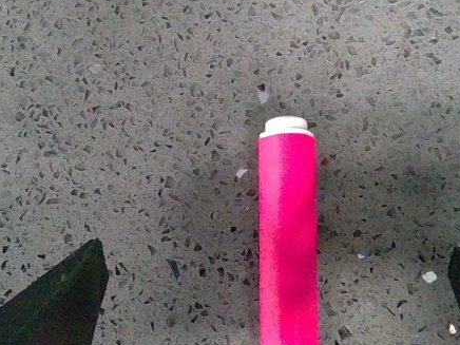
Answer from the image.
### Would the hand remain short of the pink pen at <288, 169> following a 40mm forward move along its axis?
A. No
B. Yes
A.

